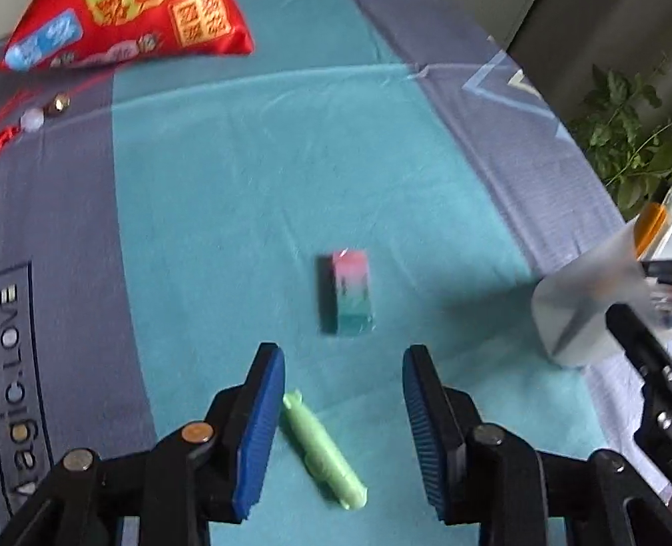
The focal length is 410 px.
Prompt: Is the spot at (507, 141) more remote from the camera than the spot at (549, 459)? True or false?
Response: true

Prompt: Roughly how far is the spot at (637, 28) from the spot at (417, 533) in the actual scene, in centimeters?
Response: About 86.2 cm, straight-line.

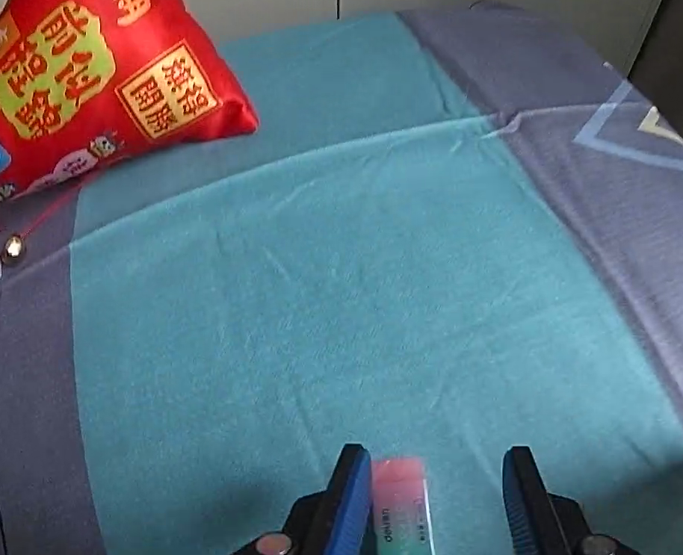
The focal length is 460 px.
Prompt: Is the spot at (500, 122) more remote from the camera than the spot at (371, 405)? True or false?
Response: true

Prompt: Roughly how far is the spot at (500, 122) from the spot at (117, 32) in the actual scene, in centimeters?
Response: About 22.3 cm, straight-line.

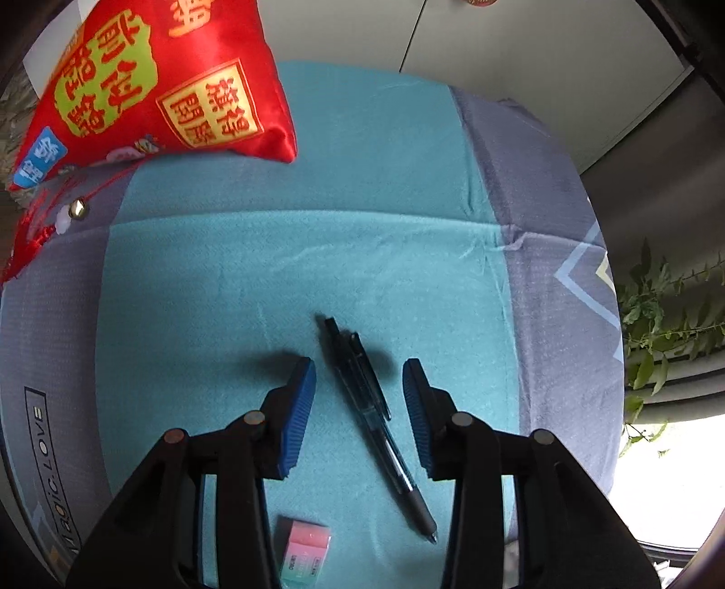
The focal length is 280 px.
Prompt: Is the spot at (218, 260) more remote from the camera than the spot at (182, 472)? True or false?
Response: true

Prompt: Roughly how far is the spot at (413, 66) from the spot at (332, 268) in the actual scene, in centimeters?
Response: About 43.8 cm, straight-line.

